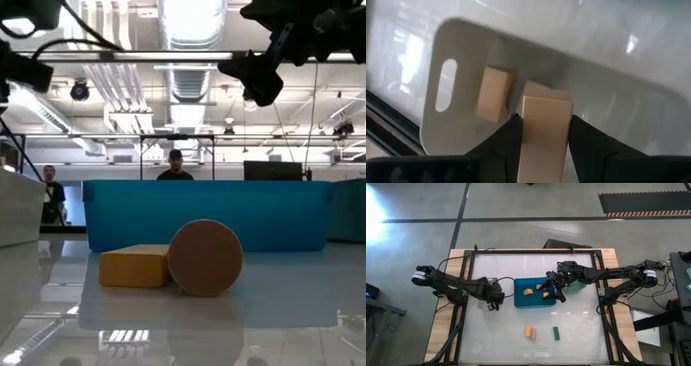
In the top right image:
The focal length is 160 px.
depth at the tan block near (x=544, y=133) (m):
0.099
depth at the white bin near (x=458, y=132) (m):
0.185
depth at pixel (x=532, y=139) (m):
0.100
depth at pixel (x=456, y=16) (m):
0.220
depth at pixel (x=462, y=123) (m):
0.195
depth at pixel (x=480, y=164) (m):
0.039
